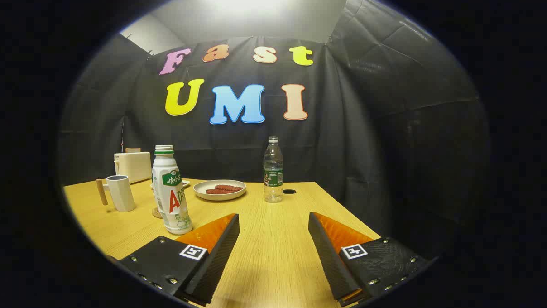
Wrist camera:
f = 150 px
- Give me the range from the camera to the small dark cap at (289, 191).
- 529mm
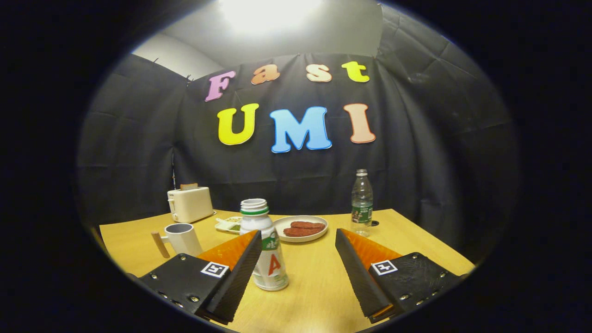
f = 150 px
- Give me the range from the camera to the small dark disc at (374, 223).
- 457mm
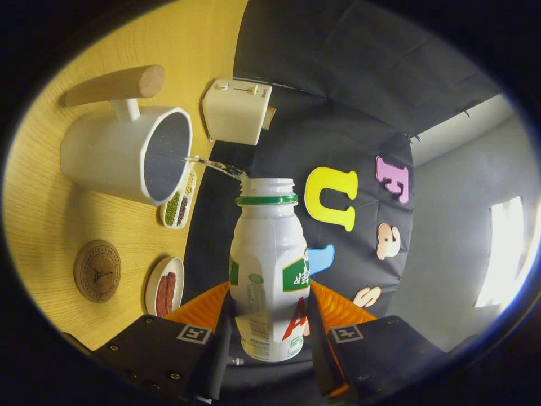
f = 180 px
- Give me the range from the camera to the narrow divided tray at (178, 203).
- 369mm
